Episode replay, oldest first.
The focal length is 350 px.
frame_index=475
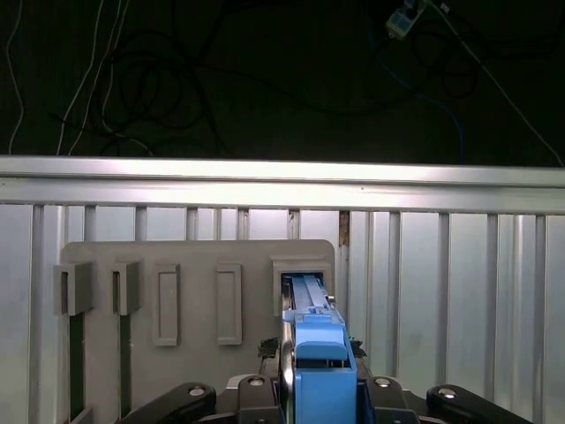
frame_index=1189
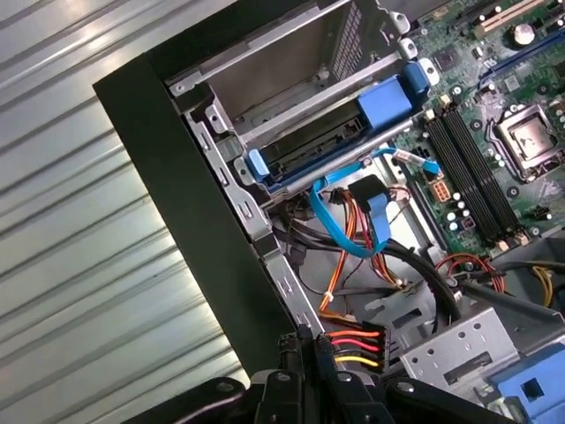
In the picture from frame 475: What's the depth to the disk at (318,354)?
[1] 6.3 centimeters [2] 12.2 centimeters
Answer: 2
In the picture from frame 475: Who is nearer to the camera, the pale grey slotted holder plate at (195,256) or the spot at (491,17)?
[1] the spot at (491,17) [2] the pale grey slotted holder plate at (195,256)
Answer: 2
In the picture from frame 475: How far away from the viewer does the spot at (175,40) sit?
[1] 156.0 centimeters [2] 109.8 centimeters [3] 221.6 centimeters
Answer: 2
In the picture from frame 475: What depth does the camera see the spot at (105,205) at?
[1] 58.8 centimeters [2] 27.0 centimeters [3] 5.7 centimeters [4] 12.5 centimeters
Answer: 2
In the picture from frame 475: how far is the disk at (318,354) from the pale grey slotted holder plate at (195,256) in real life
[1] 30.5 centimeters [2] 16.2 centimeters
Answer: 2
